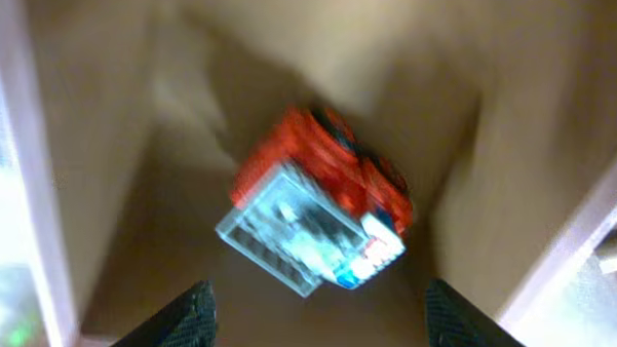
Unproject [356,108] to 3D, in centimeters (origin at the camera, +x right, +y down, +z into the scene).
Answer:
(2.8, -3.8, 19.3)

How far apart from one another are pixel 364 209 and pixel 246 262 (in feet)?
0.325

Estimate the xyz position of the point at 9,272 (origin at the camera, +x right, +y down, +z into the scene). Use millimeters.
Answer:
(-222, 74, 247)

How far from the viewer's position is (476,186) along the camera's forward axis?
0.182 meters

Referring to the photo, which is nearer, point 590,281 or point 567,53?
point 567,53

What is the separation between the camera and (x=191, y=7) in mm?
165

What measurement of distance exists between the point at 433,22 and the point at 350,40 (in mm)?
44

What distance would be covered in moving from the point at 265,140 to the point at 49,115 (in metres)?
0.112

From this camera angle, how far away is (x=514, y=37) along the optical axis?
173 mm

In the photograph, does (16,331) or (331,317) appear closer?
(331,317)

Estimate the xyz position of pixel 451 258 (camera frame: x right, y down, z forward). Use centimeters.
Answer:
(8.3, 4.9, 19.1)

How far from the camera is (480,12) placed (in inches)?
6.71

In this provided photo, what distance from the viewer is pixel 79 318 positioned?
14.7 cm

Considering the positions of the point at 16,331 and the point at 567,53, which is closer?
the point at 567,53

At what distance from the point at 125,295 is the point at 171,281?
0.024 m

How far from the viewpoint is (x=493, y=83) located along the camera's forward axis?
0.614 feet

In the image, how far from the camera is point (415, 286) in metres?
0.223

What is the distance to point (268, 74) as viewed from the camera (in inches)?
7.18

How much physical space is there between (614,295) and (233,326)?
1.035 feet

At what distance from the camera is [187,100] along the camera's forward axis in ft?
0.615

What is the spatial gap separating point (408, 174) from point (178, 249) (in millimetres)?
154

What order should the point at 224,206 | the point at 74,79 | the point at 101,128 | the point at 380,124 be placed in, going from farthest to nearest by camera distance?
the point at 224,206
the point at 380,124
the point at 101,128
the point at 74,79

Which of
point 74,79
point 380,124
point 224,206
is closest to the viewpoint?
point 74,79
